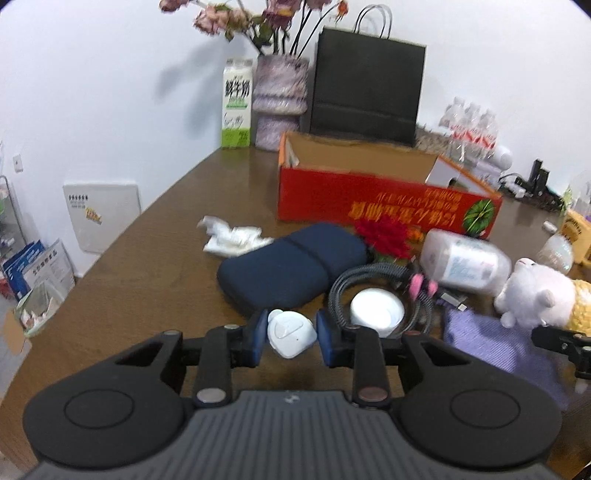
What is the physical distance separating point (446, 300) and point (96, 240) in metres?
1.245

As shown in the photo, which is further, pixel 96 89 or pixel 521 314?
pixel 96 89

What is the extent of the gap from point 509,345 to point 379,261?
15.3 centimetres

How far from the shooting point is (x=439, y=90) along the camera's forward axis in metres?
0.611

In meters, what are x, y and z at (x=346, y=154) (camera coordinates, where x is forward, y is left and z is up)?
(0.513, -0.104, 0.181)

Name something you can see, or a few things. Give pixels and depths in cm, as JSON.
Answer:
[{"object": "milk carton", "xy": [237, 107], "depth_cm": 60.8}]

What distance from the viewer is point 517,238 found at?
0.374 meters

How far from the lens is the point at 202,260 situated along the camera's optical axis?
26.4cm

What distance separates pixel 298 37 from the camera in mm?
481

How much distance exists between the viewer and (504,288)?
0.205 meters

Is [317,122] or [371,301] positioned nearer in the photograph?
[371,301]

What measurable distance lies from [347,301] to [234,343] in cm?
14.2

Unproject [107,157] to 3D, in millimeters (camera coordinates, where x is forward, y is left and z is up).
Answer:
(786, 663, 319)

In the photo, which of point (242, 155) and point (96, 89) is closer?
point (242, 155)

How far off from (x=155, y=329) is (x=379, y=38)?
69.8 centimetres

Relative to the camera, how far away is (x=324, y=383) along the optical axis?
0.538ft

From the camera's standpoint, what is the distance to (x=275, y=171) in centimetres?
51.2

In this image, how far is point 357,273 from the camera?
0.231 m
